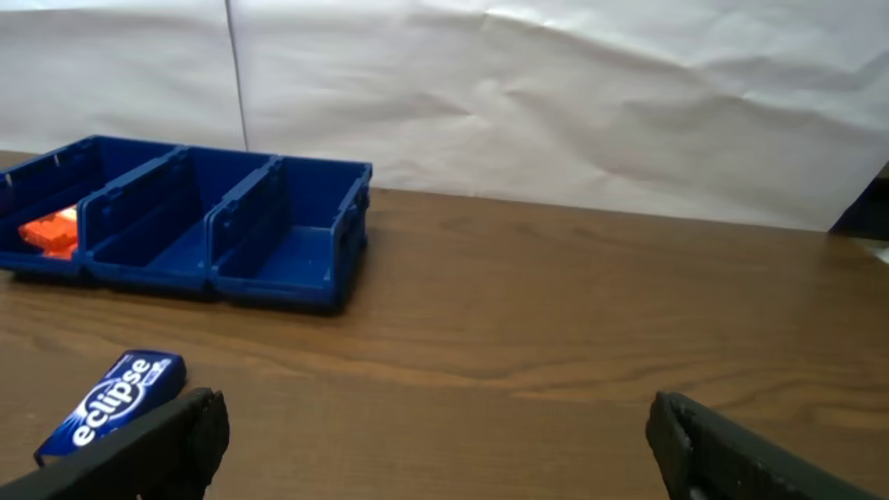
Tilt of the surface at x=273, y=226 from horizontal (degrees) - 87 deg
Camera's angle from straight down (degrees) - 60 deg
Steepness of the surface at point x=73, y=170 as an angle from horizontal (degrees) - 89 deg
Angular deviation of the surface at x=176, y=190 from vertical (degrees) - 2 deg
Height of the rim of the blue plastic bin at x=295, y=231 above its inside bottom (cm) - 7.9 centimeters
